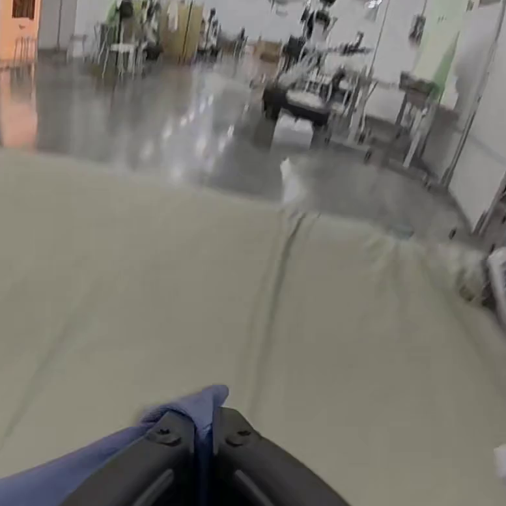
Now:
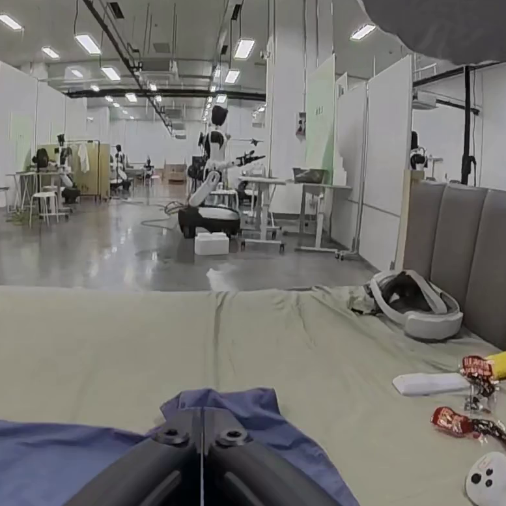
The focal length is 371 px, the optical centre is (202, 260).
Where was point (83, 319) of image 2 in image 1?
[98, 218]
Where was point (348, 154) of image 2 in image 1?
[464, 75]
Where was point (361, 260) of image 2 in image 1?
[448, 195]
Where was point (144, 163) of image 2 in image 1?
[237, 33]
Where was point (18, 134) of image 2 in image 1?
out of view
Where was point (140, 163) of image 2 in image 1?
[233, 32]
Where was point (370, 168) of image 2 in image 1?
[486, 99]
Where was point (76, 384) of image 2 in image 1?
[44, 342]
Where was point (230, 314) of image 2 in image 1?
[304, 253]
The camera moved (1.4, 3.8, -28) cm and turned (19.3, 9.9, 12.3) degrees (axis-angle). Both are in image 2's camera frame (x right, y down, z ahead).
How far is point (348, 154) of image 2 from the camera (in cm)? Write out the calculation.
Match in image 1: (464, 75)
Lens distortion: too large to triangulate
Depth ≈ 368.2 cm
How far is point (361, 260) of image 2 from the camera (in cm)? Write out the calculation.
Match in image 1: (448, 195)
Lens distortion: too large to triangulate
Depth ≈ 340.1 cm
